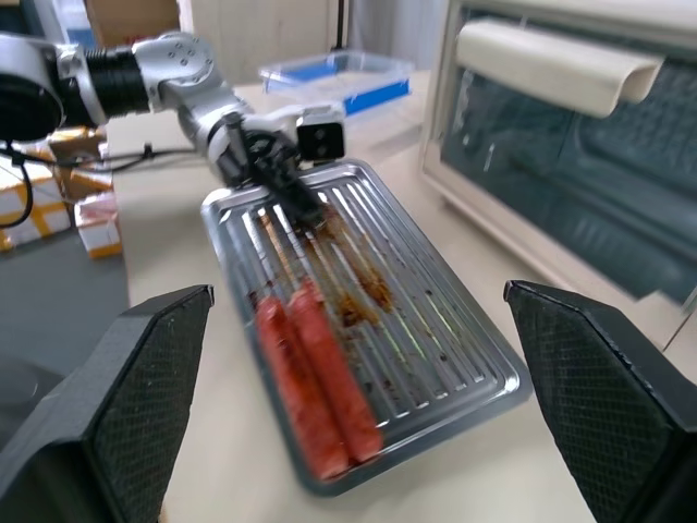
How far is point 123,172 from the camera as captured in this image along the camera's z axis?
0.465m

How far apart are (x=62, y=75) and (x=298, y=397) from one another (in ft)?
1.015

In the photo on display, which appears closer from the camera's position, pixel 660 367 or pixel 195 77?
pixel 660 367

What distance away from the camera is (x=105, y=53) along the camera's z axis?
34.4cm

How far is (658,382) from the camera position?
60 millimetres

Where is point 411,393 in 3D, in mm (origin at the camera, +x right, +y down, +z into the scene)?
(38, 74, 241)

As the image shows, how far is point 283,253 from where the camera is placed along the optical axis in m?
0.312

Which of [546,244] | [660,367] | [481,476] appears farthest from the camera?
[546,244]

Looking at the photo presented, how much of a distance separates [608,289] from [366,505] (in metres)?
0.214

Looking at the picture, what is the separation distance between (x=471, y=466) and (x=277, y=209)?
0.218 meters

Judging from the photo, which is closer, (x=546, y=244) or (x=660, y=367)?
(x=660, y=367)

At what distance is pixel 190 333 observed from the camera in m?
0.086

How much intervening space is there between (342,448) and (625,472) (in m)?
0.156

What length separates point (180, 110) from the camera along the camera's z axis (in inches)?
14.65

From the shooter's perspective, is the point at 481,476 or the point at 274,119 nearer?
the point at 481,476

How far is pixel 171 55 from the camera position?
359mm

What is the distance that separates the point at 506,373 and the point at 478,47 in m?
0.213

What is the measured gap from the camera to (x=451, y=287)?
29.6 cm

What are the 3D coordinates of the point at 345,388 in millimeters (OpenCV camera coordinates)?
(1, 64, 216)

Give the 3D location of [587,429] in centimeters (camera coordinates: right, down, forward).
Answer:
(4.1, 2.8, 7.0)

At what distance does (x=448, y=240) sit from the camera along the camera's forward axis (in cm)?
40.5

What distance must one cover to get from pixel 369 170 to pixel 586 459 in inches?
12.48

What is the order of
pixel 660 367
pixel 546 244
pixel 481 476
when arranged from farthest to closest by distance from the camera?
pixel 546 244 → pixel 481 476 → pixel 660 367
